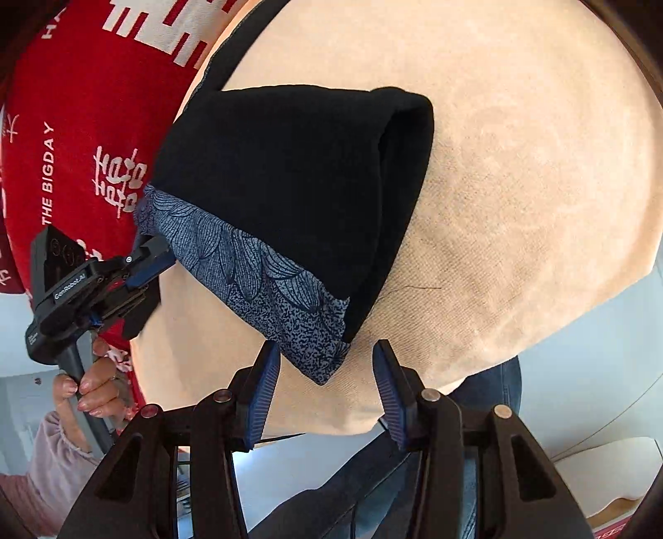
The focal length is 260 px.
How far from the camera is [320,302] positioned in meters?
0.14

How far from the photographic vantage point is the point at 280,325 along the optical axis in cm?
15.6

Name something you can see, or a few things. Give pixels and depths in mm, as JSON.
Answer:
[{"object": "beige cushion", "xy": [518, 187], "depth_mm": 86}, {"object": "black pants", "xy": [290, 187], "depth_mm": 138}]

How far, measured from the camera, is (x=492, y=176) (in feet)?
0.30

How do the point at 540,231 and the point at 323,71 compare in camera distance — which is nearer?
the point at 540,231

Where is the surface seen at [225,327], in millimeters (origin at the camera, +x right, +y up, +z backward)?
(-90, -40, -214)

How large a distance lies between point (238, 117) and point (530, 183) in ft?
0.61

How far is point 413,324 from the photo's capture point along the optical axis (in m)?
0.12

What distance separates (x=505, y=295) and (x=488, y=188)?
0.05 meters

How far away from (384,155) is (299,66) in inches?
4.67

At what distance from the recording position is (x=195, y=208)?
182 mm

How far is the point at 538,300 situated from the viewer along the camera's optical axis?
8.9 centimetres

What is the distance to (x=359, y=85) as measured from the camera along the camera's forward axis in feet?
0.41

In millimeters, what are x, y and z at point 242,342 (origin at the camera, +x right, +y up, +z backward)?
(-70, -49, -201)

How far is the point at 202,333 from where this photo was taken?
0.813 ft

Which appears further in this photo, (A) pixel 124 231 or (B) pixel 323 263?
(A) pixel 124 231

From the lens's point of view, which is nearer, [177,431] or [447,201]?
[177,431]
